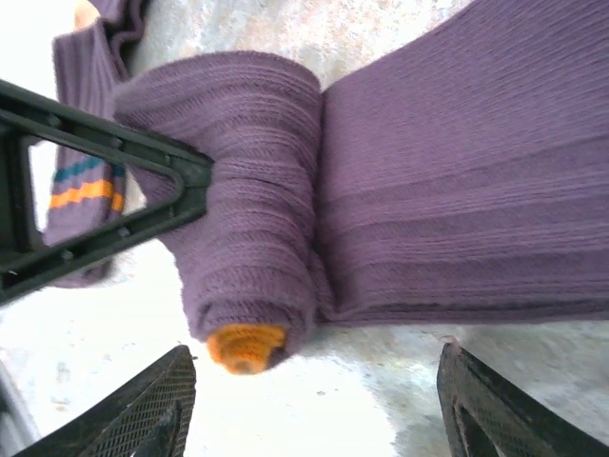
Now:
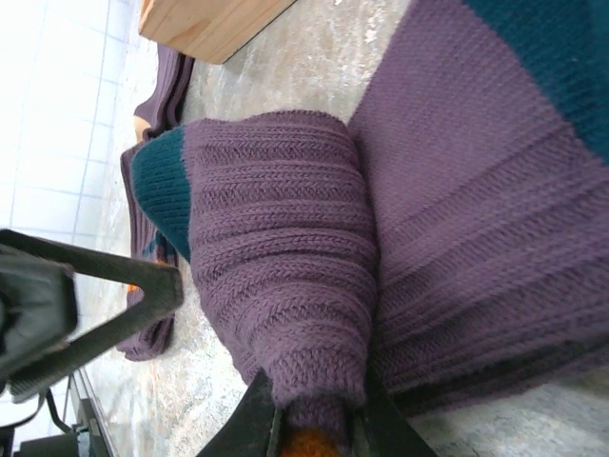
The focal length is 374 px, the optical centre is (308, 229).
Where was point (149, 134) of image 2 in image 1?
[106, 26]
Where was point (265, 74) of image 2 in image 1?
[286, 0]
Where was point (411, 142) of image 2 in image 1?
[476, 130]
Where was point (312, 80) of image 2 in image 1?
[355, 27]
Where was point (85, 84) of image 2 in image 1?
out of view
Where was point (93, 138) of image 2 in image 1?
out of view
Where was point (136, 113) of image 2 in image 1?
out of view
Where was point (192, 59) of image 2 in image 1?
out of view
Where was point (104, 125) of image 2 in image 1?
out of view
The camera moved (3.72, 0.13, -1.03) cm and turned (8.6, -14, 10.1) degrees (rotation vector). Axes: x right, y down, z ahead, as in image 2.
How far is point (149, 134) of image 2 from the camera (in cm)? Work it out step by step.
Same point in image 1: (106, 26)
Lens distortion: small
Corrected for the turn = (106, 26) rotated by (-8.6, 14, -10.1) degrees = (197, 134)
Shift in x = 197 - 149 = 48 px
Pixels from centre = 197 - 308 = -111 px
Depth = (focal length * move right - pixels from centre * move ahead) / shift = (374 * 3.72 - (-111) * (-1.03)) / 48 = (1391.28 - 114.33) / 48 = 1276.95 / 48 = 26.6 cm
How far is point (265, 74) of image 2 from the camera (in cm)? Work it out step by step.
Same point in image 1: (286, 0)
Lens distortion: small
Corrected for the turn = (286, 0) rotated by (-8.6, 14, -10.1) degrees = (343, 69)
Shift in x = 343 - 265 = 78 px
Pixels from centre = 343 - 308 = 35 px
Depth = (focal length * move right - pixels from centre * move ahead) / shift = (374 * 3.72 - 35 * (-1.03)) / 78 = (1391.28 - (-36.05)) / 78 = 1427.33 / 78 = 18.3 cm
